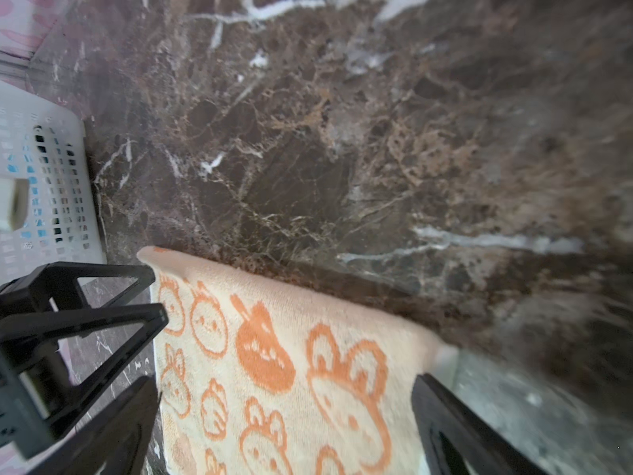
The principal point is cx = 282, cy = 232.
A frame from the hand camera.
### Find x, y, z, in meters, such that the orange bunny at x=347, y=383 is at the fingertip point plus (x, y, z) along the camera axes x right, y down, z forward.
[0.033, 0.018, 0.040]

